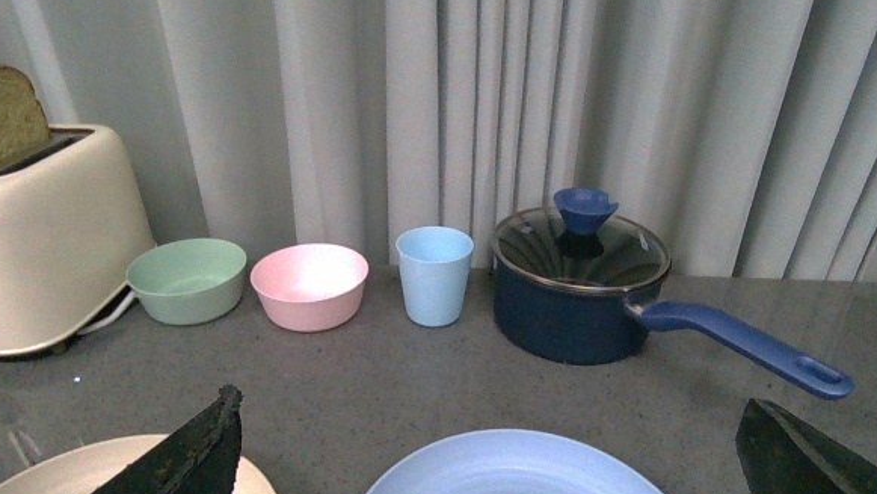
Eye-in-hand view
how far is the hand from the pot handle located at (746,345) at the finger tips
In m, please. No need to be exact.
0.41 metres
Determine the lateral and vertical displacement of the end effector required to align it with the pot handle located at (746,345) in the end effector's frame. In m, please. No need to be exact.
right by 0.22 metres and down by 0.19 metres
